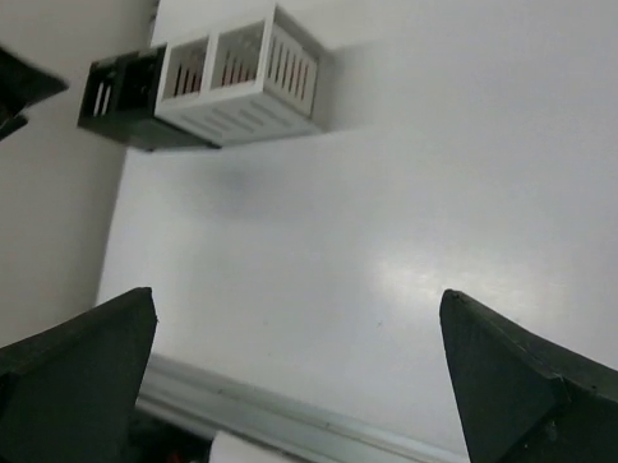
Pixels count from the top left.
### distance camera the black container @ (123,95)
Report lengths in centimetres.
72 centimetres

### Please tell me whether point (201,95) or point (524,132) is farther from the camera.
Point (201,95)

### Say how far the black container @ (123,95) is from point (201,95). Report lengths in centimetres.
18 centimetres

### Estimate the real-world distance between point (572,239) and point (595,347). Report lengths in centimetres.
10 centimetres

### If you measured from the camera, how much farther would point (344,112) be than point (410,346)? Report lengths in centimetres.
11 centimetres

